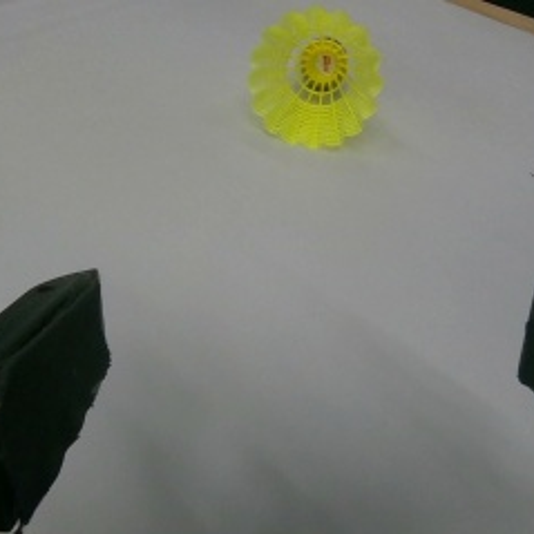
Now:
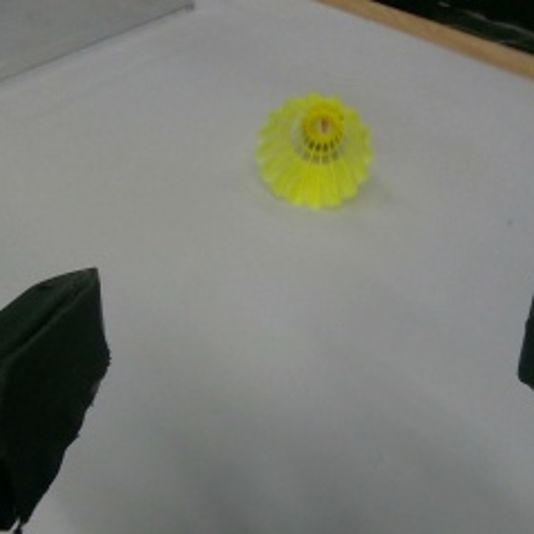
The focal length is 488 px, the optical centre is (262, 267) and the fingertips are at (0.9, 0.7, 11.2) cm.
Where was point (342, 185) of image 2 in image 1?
[345, 125]
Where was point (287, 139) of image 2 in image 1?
[283, 72]
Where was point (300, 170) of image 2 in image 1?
[297, 109]
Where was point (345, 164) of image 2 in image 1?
[348, 103]
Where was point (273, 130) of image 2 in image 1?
[268, 56]
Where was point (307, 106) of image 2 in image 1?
[307, 31]
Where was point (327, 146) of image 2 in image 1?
[328, 86]
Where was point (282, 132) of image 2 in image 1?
[278, 62]
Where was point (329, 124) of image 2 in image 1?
[331, 61]
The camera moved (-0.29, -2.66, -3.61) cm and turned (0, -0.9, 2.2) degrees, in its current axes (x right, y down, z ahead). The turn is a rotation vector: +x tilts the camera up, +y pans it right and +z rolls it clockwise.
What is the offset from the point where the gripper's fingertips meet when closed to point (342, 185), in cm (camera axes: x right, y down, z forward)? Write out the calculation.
Same point in image 1: (345, 125)
Lens distortion: small
With the camera's turn undone = (345, 125) rotated by (0, 0.9, -2.2) degrees = (347, 121)
Shift in y = 121 - 185 = -64 px
Pixels from centre = 121 - 267 = -146 px
Depth = (focal length · move down - pixels from centre · move ahead) / shift = (488 · (-2.66) - (-146) · (-3.61)) / (-64) = (-1298.08 - 527.06) / (-64) = -1825.14 / (-64) = 28.5 cm
Right of the camera = (x - centre x) · depth / focal length = (342 - 262) · 28.5 / 488 = 4.7 cm
Down from the camera = (y - centre y) · depth / focal length = (185 - 267) · 28.5 / 488 = -4.8 cm
Offset = (right, down, depth) - fingertips = (4.7, -4.8, 28.5) - (0.9, 0.7, 11.2) = (3.8, -5.5, 17.3) cm
Between the fingers? no
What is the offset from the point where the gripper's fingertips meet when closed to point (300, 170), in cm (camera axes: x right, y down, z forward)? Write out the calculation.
Same point in image 1: (297, 109)
Lens distortion: small
With the camera's turn undone = (297, 109) rotated by (0, 0.9, -2.2) degrees = (299, 107)
Shift in y = 107 - 170 = -63 px
Pixels from centre = 107 - 267 = -160 px
Depth = (focal length · move down - pixels from centre · move ahead) / shift = (488 · (-2.66) - (-160) · (-3.61)) / (-63) = (-1298.08 - 577.6) / (-63) = -1875.68 / (-63) = 29.8 cm
Right of the camera = (x - centre x) · depth / focal length = (300 - 262) · 29.8 / 488 = 2.3 cm
Down from the camera = (y - centre y) · depth / focal length = (170 - 267) · 29.8 / 488 = -5.9 cm
Offset = (right, down, depth) - fingertips = (2.3, -5.9, 29.8) - (0.9, 0.7, 11.2) = (1.4, -6.6, 18.6) cm
Between the fingers? no
